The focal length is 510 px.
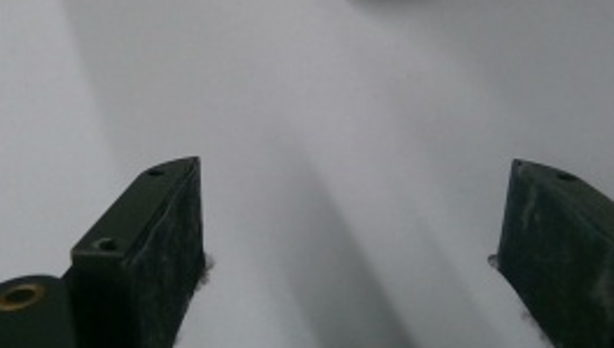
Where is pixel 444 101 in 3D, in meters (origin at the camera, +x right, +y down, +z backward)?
(0.040, -0.021, -0.148)

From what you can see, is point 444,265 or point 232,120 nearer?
point 444,265

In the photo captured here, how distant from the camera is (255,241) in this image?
149mm

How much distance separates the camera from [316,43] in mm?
167

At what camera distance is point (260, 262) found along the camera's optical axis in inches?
5.74

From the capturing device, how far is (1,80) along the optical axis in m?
0.202

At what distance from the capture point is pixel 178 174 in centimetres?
9.3

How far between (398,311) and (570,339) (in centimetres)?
5.5

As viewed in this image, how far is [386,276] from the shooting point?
13.5 centimetres

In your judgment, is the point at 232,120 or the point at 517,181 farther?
the point at 232,120

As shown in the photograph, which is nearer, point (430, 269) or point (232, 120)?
point (430, 269)

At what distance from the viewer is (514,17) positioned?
0.496 feet

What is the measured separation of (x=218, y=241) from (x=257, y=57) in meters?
0.064

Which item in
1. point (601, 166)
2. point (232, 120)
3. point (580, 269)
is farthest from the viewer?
point (232, 120)

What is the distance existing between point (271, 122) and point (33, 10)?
0.422 ft

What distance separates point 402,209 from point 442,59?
48 mm

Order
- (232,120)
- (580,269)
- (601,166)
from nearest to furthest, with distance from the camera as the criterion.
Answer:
(580,269) → (601,166) → (232,120)

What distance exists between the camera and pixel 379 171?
0.479ft

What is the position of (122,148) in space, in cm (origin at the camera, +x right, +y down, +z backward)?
(-6.3, -0.9, -17.3)

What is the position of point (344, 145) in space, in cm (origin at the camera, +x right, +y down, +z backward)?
(1.1, -0.8, -15.1)

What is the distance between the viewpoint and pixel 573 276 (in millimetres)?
81

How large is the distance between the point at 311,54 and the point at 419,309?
0.086 m

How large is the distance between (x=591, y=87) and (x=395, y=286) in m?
0.076
